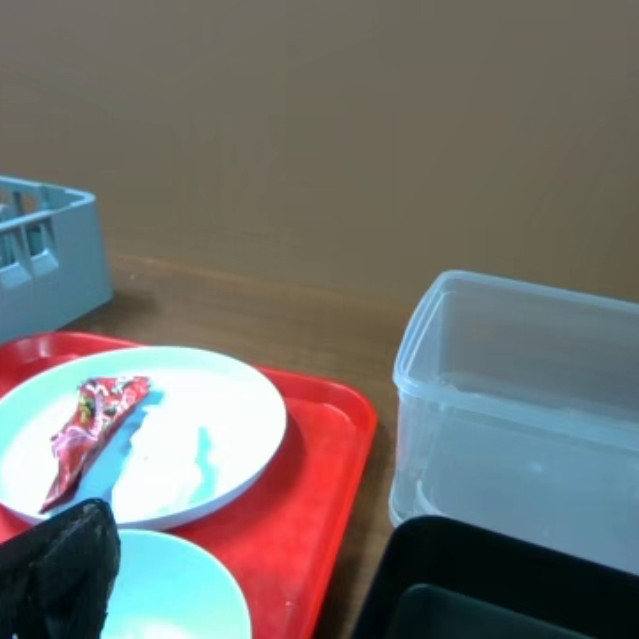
left shift needed to align gripper with the plate @ (189, 453)? Reply YES or NO. -> YES.
The plate @ (189, 453) — how far ahead of the fingertips along the approach axis? -> Approx. 227 millimeters.
